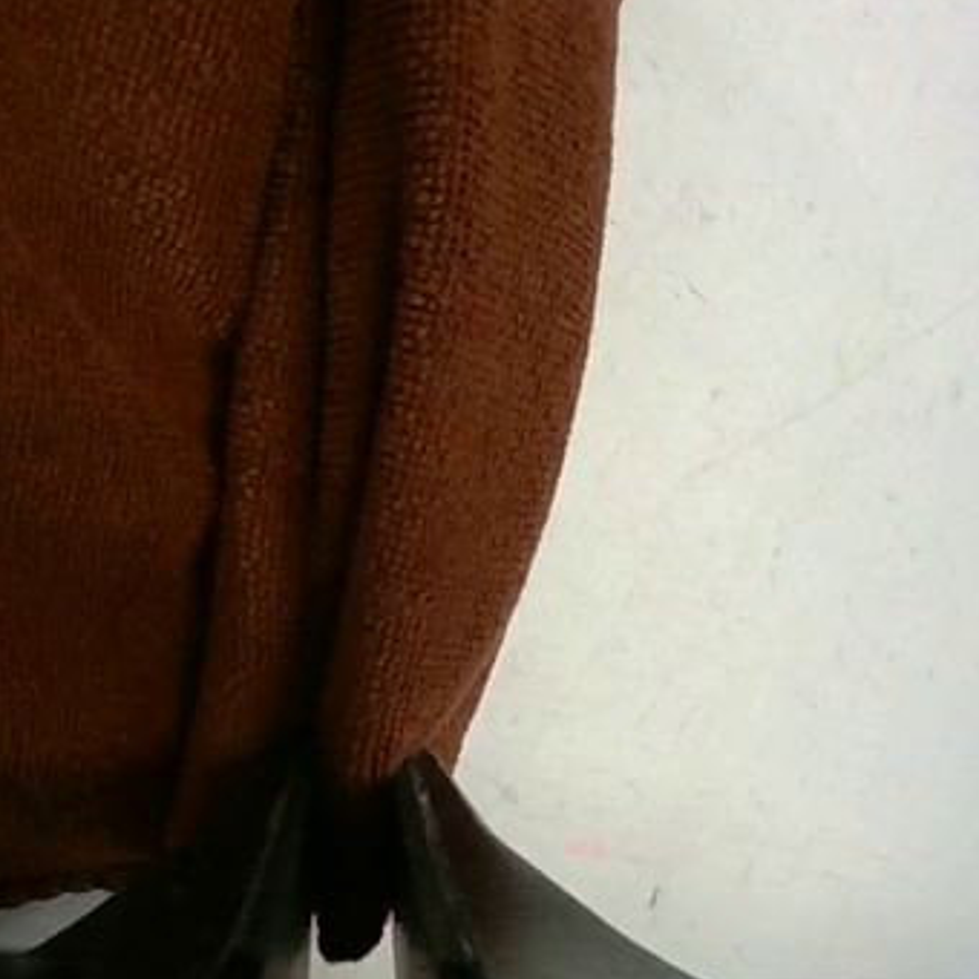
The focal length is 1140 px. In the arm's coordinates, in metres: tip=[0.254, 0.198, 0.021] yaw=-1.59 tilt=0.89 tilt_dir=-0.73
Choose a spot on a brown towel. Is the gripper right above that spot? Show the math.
Brown towel: at (4, 358)
Spot straight below the gripper: (295, 747)
Gap right in the image: about -0.041 m
Gap up in the image: about 0.053 m
Image right, in the arm's axes = (cos(yaw), sin(yaw)) = (cos(-1.59), sin(-1.59)) = (-0.019, -1.000)
Image up, in the arm's axes = (-sin(yaw), cos(yaw)) = (1.000, -0.019)
Move = gap right * image right + gap up * image up = -0.041 * (-0.019, -1.000) + 0.053 * (1.000, -0.019) = (0.054, 0.040) m
Target = tip + move = (0.254, 0.198) + (0.054, 0.040) = (0.308, 0.238) m
Length of the move = sqrt(0.054^2 + 0.040^2) = 0.067 m
Lined up (within 0.02 m)? 0.067 >= 0.02, so no
